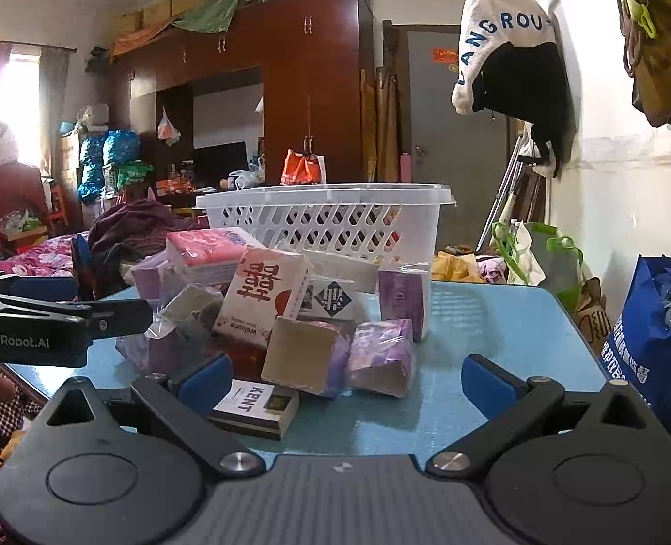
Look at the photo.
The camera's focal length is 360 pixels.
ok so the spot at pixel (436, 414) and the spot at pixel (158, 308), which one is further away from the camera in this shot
the spot at pixel (158, 308)
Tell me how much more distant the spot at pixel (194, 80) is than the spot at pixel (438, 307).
approx. 228.7 cm
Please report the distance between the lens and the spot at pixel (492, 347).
approx. 28.6 cm
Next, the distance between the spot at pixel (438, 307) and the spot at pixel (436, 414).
approx. 18.8 cm
